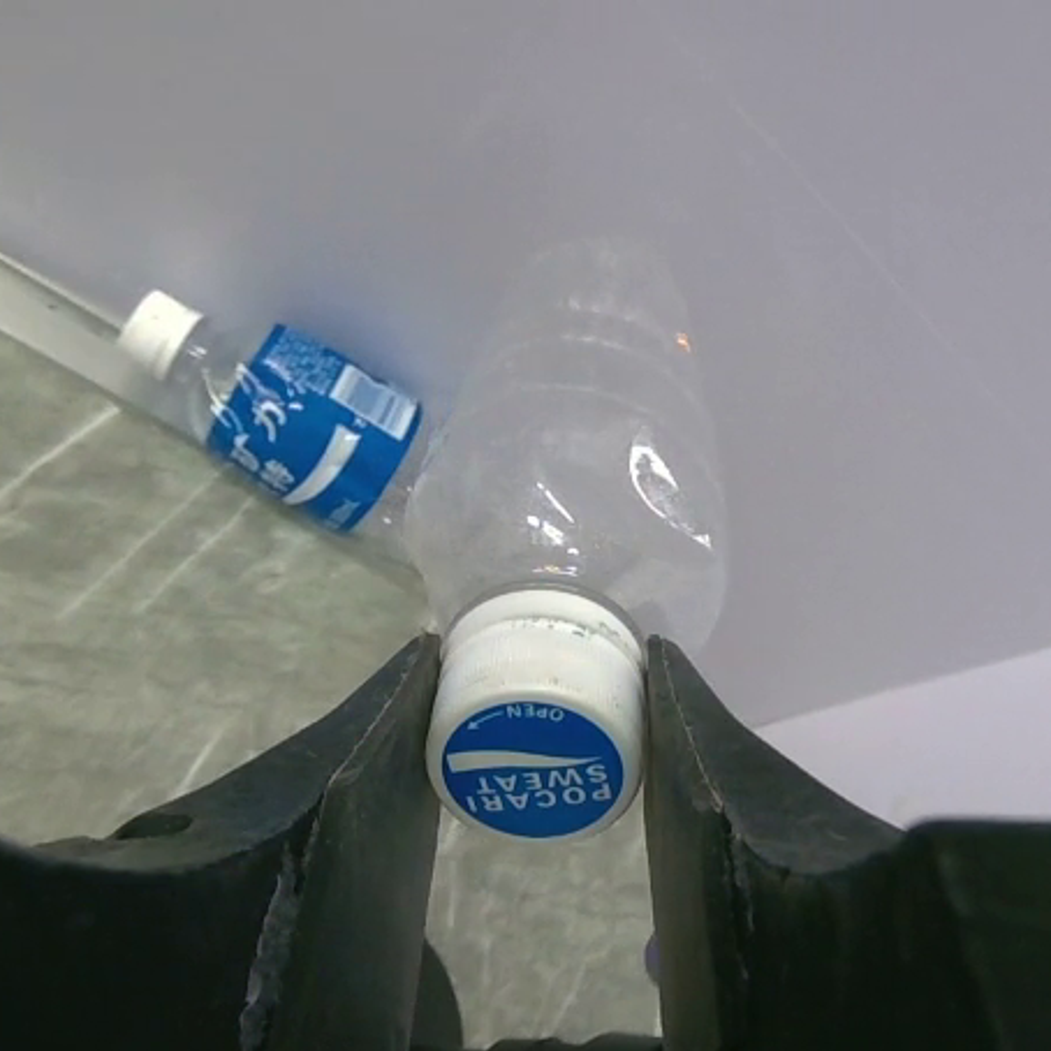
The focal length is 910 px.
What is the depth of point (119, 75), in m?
0.28
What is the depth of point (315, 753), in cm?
9.6
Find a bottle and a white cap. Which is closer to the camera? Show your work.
Bottle: at (322, 434), depth ≈ 34.8 cm
White cap: at (535, 753), depth ≈ 12.3 cm
Compare the depths: 12.3 < 34.8
Answer: white cap
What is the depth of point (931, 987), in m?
0.03
